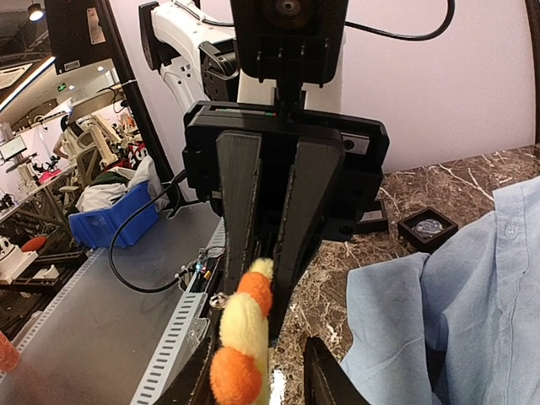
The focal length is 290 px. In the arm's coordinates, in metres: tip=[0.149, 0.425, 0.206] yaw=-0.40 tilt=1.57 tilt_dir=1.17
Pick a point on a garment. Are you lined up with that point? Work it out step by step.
Garment: at (467, 299)
Going straight down, the gripper lands at: (263, 349)
Error right in the picture ≈ 0.138 m
Error up in the picture ≈ 0.064 m
Picture right, in the arm's axes = (cos(yaw), sin(yaw)) = (cos(-0.40), sin(-0.40)) = (0.921, -0.389)
Picture up, in the arm's axes = (-sin(yaw), cos(yaw)) = (0.389, 0.921)
Move = error right * picture right + error up * picture up = 0.138 * (0.921, -0.389) + 0.064 * (0.389, 0.921) = (0.152, 0.005) m
Target = tip + move = (0.149, 0.425) + (0.152, 0.005) = (0.301, 0.430) m
Length of the move = sqrt(0.152^2 + 0.005^2) = 0.152 m
Lined up (within 0.02 m)? 0.152 >= 0.02, so no
